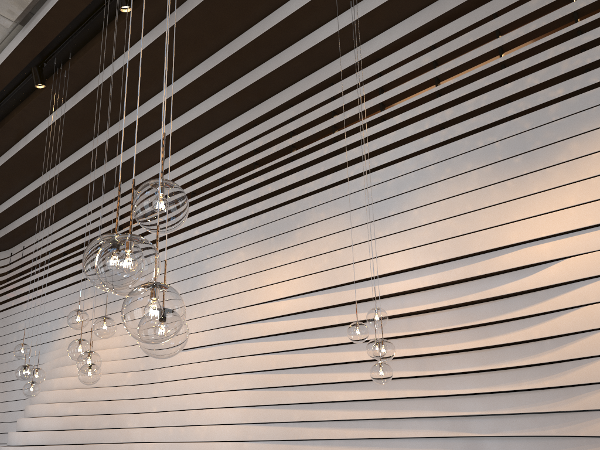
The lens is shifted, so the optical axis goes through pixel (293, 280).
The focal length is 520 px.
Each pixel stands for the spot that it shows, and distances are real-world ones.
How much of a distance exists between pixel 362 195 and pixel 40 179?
6.20 m

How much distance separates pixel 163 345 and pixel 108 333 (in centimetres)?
240

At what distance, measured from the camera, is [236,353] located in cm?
578

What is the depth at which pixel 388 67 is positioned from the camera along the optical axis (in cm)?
524

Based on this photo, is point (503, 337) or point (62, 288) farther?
point (62, 288)

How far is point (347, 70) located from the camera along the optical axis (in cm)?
554

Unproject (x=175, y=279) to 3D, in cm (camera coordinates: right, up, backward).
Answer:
(-154, 2, -671)

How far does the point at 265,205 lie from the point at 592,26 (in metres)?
3.43

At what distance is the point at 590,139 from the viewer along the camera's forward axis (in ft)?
12.4

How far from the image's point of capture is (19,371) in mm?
5438

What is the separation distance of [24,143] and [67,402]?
3946 millimetres

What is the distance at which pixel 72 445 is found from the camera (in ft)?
21.6

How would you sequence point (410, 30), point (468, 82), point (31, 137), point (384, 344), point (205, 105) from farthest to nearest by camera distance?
1. point (31, 137)
2. point (205, 105)
3. point (410, 30)
4. point (468, 82)
5. point (384, 344)

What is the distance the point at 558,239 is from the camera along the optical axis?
3.83 metres

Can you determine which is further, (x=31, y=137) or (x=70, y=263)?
(x=70, y=263)

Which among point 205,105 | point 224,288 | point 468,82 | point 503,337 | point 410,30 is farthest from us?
point 205,105

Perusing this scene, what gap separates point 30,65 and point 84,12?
1.31 metres

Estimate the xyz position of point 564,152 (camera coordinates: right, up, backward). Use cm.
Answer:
(204, 97, -389)

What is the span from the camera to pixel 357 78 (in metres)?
5.48

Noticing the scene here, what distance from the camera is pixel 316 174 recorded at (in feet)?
18.0

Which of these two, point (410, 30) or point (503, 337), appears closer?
point (503, 337)

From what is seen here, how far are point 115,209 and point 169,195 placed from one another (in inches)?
290

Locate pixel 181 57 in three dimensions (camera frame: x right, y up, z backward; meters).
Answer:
(-1.32, 2.61, -6.05)
